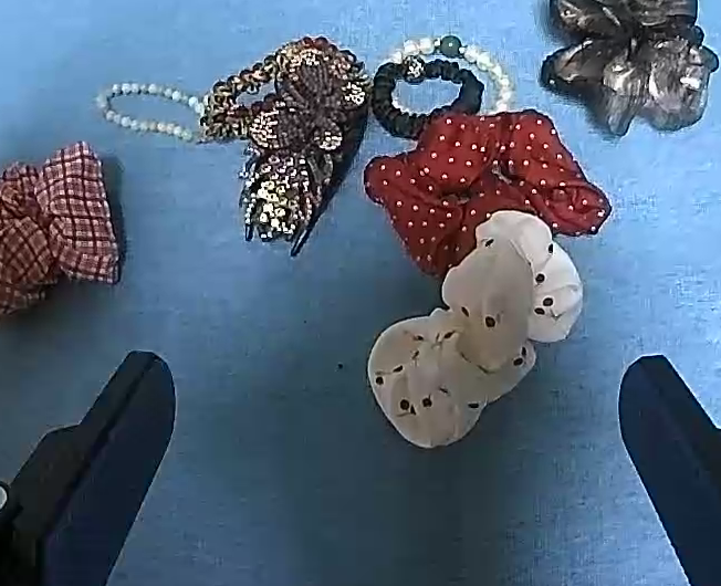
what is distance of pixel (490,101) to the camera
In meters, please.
Its depth is about 0.334 m.

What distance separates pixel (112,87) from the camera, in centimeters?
35.3 cm, roughly.

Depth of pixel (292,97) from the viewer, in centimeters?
The depth is 28.6 cm.

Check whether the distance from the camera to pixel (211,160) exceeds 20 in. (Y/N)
N

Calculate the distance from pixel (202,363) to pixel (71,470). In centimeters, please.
About 20.2 cm, straight-line.

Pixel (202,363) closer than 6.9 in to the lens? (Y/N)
N

